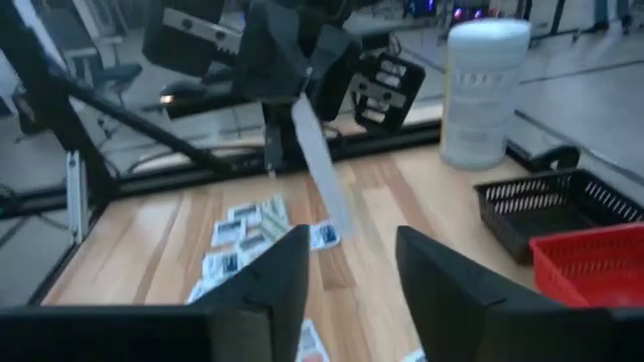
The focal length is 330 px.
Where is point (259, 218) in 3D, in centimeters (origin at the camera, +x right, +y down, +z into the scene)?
(-10.2, 5.4, 51.1)

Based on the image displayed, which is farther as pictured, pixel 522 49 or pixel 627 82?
pixel 627 82

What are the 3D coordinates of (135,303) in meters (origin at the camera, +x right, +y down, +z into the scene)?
(-0.234, 0.148, 0.403)

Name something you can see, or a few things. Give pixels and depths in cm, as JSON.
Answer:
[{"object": "long pale-green strip packet", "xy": [321, 165], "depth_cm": 17.6}]

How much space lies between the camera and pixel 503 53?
443 millimetres

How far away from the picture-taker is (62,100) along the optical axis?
502 millimetres

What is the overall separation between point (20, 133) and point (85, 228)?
4.112 m

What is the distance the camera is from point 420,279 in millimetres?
85

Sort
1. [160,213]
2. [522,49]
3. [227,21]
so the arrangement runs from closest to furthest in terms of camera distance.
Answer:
[227,21]
[522,49]
[160,213]

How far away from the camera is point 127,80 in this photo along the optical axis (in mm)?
3236

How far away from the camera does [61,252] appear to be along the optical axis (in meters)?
0.503

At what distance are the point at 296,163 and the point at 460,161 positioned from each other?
0.287 m

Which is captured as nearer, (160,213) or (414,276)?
(414,276)

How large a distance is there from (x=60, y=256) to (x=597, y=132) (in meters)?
2.806

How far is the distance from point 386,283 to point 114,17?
4.147 m

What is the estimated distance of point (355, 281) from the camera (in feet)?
1.279

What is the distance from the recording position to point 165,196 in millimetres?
606

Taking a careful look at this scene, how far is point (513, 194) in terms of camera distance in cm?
43.4
